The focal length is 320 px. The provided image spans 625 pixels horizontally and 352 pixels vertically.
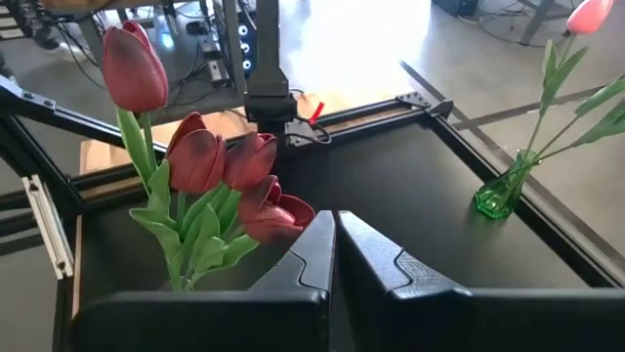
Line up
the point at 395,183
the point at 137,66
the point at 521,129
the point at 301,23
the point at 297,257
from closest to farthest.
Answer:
the point at 297,257 → the point at 137,66 → the point at 395,183 → the point at 521,129 → the point at 301,23

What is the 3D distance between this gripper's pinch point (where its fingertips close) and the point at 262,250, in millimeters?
408

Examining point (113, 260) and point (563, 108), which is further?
point (563, 108)

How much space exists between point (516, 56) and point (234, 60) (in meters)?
2.389

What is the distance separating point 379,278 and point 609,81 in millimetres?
3360

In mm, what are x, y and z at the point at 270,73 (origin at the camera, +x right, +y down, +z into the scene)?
(-65, -162, 521)

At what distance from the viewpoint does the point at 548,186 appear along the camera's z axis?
1721 millimetres

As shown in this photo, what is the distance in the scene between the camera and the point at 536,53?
266.3 centimetres

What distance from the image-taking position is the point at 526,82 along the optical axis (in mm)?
2371

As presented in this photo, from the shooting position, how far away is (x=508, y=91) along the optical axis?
7.498 ft

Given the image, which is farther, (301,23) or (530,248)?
(301,23)

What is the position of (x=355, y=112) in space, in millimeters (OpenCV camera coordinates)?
(100, -132, 700)

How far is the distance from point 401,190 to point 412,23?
2.862 m

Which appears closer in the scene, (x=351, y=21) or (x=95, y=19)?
(x=95, y=19)

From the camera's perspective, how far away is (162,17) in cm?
225.5

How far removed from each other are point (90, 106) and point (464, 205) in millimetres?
1734

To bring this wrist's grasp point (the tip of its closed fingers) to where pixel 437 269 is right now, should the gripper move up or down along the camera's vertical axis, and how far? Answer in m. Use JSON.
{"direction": "down", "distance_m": 0.130}

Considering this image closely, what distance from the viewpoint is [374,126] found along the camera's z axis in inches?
26.85

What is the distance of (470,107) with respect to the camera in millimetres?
2147

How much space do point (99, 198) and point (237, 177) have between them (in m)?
0.455

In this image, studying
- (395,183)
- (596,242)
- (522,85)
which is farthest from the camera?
(522,85)

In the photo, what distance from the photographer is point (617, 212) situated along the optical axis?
1.626m

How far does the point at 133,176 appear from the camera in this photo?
1.848ft

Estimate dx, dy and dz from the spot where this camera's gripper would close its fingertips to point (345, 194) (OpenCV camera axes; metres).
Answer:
(0.052, 0.019, 0.468)

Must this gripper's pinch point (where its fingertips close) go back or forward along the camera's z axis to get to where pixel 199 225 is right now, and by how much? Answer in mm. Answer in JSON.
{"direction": "forward", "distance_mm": 113}

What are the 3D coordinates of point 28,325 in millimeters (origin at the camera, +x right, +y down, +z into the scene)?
(-365, 197, 409)

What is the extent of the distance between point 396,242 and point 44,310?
1.673 ft
